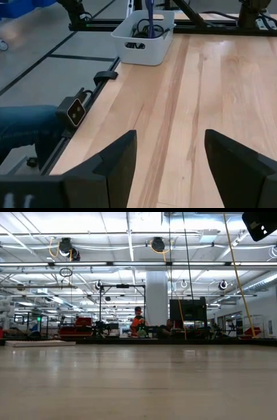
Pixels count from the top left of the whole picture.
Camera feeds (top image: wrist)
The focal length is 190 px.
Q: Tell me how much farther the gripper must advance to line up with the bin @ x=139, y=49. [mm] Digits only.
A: 397
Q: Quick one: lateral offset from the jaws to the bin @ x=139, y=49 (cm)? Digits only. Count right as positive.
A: -4.2
